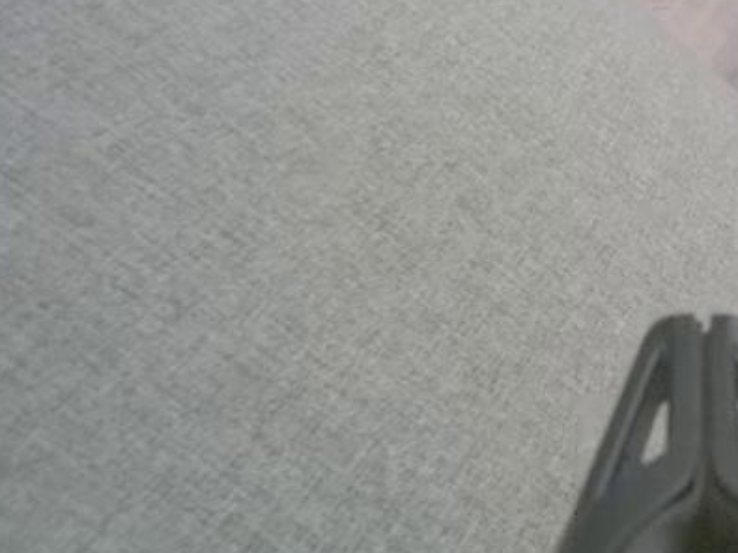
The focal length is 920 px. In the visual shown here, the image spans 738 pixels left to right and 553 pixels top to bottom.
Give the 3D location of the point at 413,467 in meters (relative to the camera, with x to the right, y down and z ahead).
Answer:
(0.008, 0.034, 0.172)

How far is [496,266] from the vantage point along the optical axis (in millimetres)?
212

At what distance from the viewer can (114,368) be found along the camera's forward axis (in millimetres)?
163

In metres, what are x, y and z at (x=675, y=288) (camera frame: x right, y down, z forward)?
(0.080, 0.003, 0.237)

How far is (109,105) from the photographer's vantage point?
19.5 centimetres

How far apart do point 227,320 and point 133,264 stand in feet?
0.06

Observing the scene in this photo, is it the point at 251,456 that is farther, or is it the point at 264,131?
the point at 264,131

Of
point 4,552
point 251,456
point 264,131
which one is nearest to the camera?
point 4,552

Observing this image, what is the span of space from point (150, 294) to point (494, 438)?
0.215 ft

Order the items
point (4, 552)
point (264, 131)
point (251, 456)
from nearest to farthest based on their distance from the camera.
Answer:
1. point (4, 552)
2. point (251, 456)
3. point (264, 131)

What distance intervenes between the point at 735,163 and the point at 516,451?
180 millimetres

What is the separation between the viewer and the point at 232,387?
0.17m

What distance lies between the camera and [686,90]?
33.7 centimetres

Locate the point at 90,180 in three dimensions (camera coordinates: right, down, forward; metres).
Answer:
(-0.046, -0.017, 0.183)

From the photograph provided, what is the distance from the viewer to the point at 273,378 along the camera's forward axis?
0.565 feet

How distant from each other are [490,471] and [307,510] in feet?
0.12

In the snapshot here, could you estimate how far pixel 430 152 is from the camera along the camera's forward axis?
0.745 ft

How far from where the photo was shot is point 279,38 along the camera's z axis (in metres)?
0.23

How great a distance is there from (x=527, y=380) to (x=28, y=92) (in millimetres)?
105

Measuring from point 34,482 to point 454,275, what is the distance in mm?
89

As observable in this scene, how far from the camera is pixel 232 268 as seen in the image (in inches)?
7.21

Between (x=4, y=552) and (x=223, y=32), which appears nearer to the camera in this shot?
(x=4, y=552)
